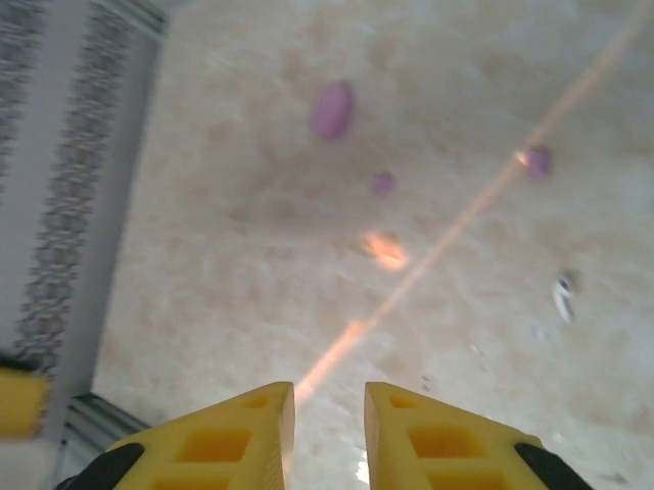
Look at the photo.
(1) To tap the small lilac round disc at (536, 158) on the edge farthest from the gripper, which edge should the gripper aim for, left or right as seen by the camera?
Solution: right
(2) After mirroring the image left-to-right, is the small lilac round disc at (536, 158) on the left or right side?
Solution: left
